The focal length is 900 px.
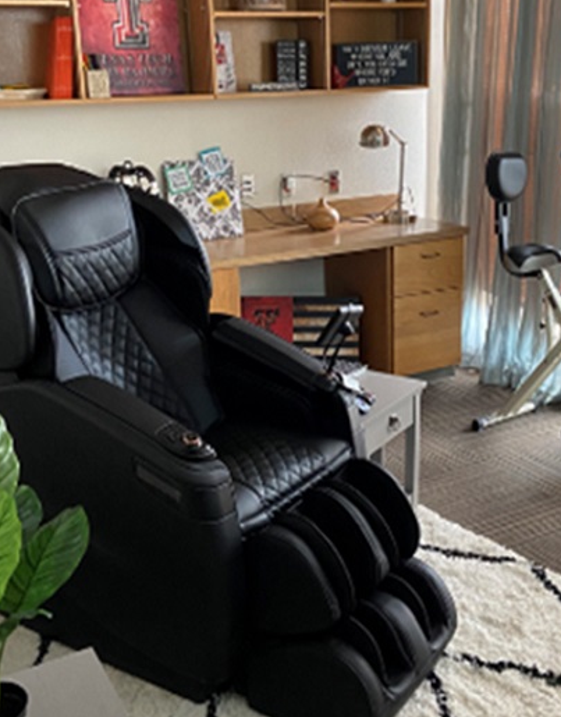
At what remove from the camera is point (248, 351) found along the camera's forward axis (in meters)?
2.56

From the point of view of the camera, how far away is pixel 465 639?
2.36 meters

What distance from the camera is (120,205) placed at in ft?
8.35

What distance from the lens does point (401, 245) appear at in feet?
13.0

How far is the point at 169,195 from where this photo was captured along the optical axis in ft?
12.8

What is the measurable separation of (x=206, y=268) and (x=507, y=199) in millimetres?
1461

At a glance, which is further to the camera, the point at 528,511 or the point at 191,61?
the point at 191,61

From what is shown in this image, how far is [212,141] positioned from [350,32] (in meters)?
0.87

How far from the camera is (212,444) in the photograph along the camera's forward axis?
2420 mm

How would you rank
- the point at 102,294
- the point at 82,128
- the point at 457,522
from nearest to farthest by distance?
the point at 102,294 < the point at 457,522 < the point at 82,128

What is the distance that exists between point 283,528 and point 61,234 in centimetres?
96

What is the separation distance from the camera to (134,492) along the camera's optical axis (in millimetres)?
2027

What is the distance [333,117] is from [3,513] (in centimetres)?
349

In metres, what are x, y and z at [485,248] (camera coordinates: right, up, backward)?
(0.98, 0.53, -4.31)

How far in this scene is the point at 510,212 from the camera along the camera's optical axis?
406 centimetres

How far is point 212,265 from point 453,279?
48.3 inches

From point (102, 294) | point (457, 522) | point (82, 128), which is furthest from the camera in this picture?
point (82, 128)

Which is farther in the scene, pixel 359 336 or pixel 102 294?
pixel 359 336

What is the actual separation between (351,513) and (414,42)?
9.25ft

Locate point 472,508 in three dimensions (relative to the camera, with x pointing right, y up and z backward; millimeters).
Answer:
(661, -518, -3097)

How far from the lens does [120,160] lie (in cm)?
381

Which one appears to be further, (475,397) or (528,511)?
(475,397)

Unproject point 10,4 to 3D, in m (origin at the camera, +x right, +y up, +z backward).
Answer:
(-0.97, 1.27, -3.24)
